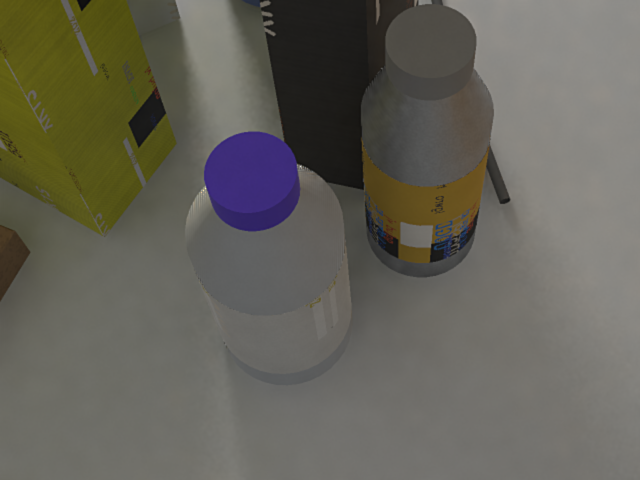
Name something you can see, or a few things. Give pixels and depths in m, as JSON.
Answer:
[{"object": "bottle", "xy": [271, 260], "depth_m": 0.351}]

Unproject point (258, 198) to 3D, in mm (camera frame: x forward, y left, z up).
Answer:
(331, 19, 13)

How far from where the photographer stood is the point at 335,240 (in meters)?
0.365

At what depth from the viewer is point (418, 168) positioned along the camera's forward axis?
37.4cm

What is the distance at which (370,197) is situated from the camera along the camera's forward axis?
42.1 centimetres

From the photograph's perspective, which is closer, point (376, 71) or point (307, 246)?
point (307, 246)

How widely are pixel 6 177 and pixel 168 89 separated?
0.087m

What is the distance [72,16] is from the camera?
1.235ft

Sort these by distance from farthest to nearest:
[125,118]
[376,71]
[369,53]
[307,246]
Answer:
1. [125,118]
2. [376,71]
3. [369,53]
4. [307,246]

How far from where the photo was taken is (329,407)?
1.431 ft

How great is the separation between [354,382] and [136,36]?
16.7 centimetres

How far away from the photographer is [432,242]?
0.428 metres

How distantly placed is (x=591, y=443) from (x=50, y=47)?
25.9 cm

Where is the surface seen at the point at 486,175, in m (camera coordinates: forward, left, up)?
(0.479, -0.076, 0.029)

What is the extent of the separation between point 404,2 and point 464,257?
11.3 cm

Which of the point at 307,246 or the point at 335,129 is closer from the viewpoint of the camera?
the point at 307,246

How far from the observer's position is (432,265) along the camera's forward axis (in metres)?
0.449

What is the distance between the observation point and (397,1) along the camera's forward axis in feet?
1.404
